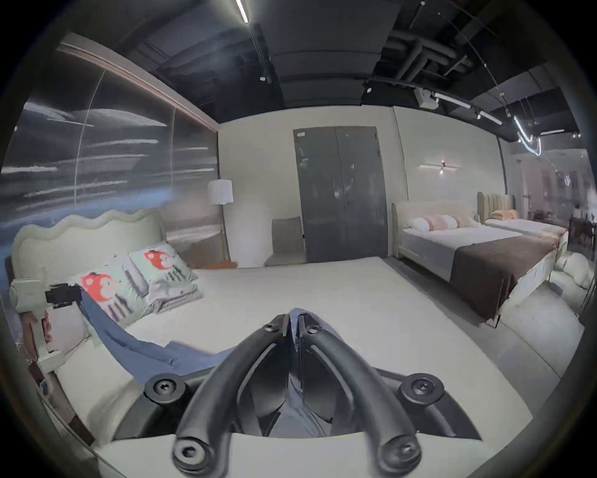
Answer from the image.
Along the camera's viewing axis, the point at (x=392, y=221) is 2.75 metres out.
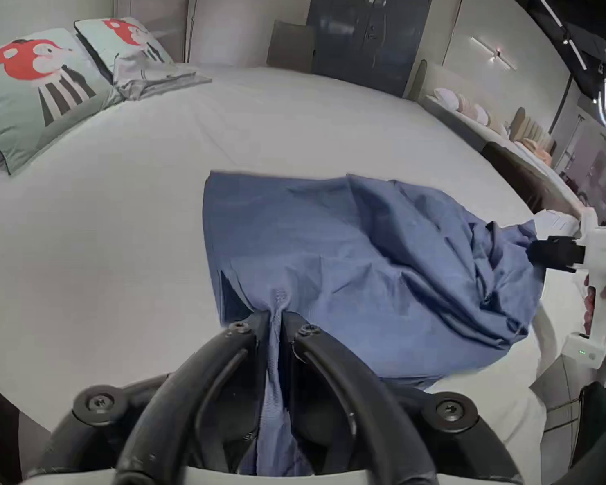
Along the camera's viewing axis, the point at (x=462, y=156) is 0.70 metres out.
